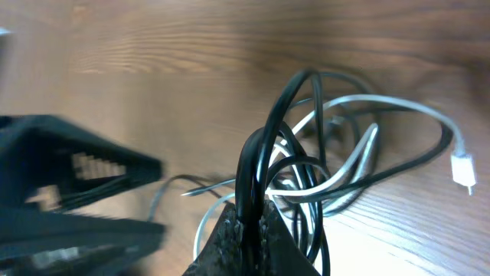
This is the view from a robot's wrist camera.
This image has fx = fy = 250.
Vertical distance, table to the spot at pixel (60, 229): 215 mm.
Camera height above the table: 251 mm.
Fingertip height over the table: 174 mm.
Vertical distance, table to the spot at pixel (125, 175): 170 mm.
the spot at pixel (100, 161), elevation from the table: 184 mm.
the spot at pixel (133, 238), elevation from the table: 186 mm.
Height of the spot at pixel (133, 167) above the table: 169 mm.
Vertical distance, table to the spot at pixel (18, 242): 227 mm.
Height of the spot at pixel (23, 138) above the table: 220 mm.
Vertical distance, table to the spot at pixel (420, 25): 0 mm.
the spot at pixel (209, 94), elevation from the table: 0 mm.
